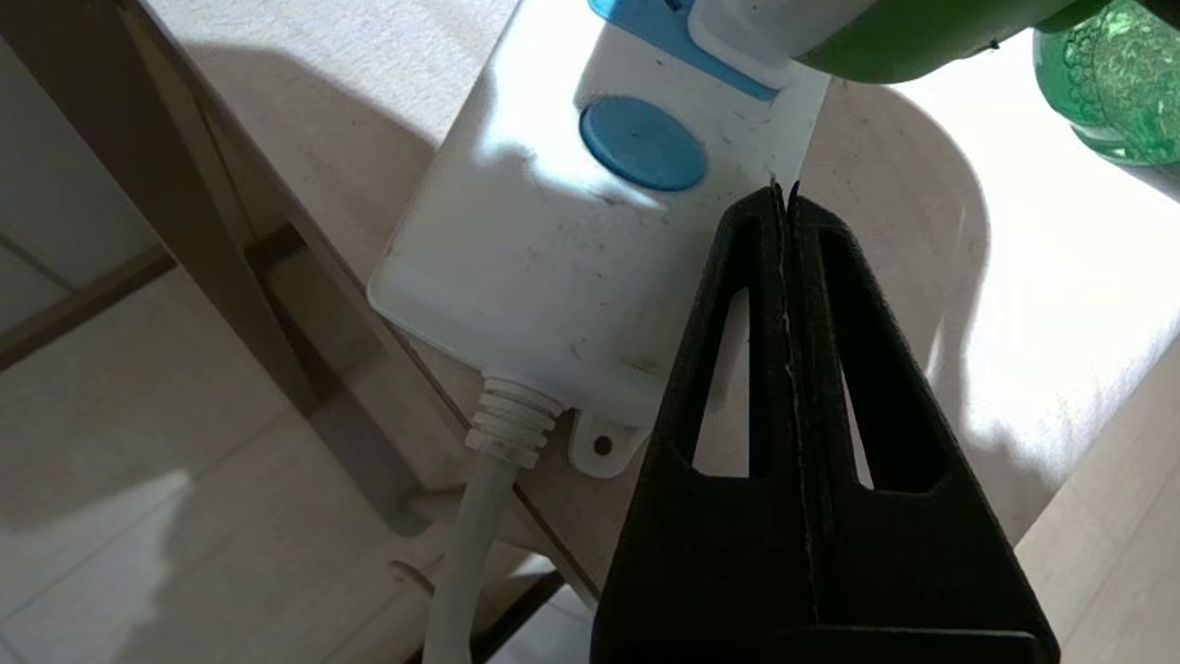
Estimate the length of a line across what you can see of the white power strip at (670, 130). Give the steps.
True size ≈ 4.8 cm
Edges: (501, 39), (766, 182)
Size in pixels = √((766 − 501)² + (182 − 39)²) = 301 px
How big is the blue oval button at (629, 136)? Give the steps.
True size ≈ 2.1 cm
Edges: (582, 113), (704, 174)
Size in pixels = √((704 − 582)² + (174 − 113)²) = 136 px
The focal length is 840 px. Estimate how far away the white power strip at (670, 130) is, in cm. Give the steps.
Distance = focal length × true size ÷ size in pixels = 840 × 4.8 ÷ 301 = 13.4 cm
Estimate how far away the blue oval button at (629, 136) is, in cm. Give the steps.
Distance = focal length × true size ÷ size in pixels = 840 × 2.1 ÷ 136 = 13.0 cm
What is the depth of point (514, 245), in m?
0.122
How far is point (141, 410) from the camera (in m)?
0.757
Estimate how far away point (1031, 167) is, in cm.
21.7
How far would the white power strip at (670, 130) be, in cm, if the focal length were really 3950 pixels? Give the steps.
Distance = focal length × true size ÷ size in pixels = 3950 × 4.8 ÷ 301 = 63.0 cm
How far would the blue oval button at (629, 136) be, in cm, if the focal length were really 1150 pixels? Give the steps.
Distance = focal length × true size ÷ size in pixels = 1150 × 2.1 ÷ 136 = 17.8 cm
